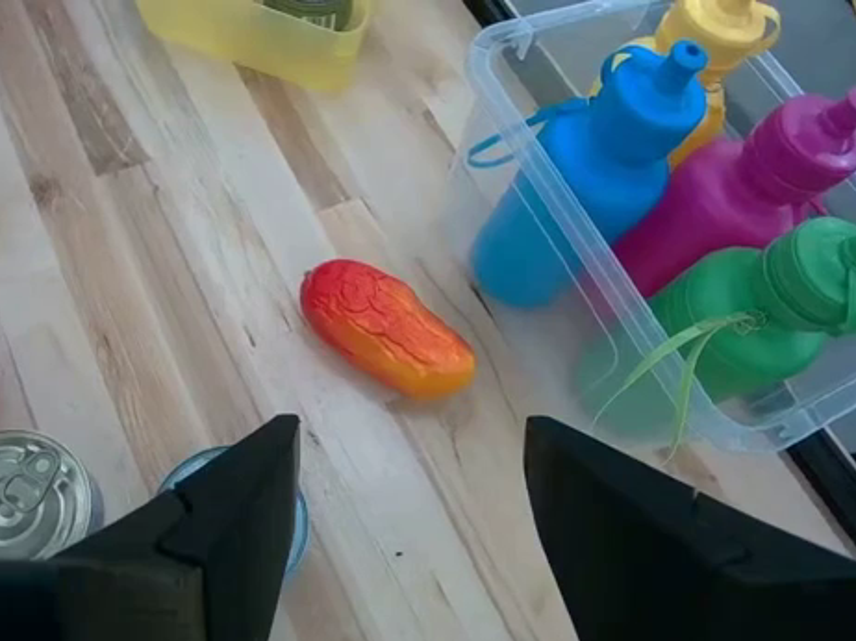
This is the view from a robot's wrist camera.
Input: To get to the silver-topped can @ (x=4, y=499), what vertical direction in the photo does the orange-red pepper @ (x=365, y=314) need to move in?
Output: down
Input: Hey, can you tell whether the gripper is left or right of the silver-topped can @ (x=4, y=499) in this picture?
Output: right
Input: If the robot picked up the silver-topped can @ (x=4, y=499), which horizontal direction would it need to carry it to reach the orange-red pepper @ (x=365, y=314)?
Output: right
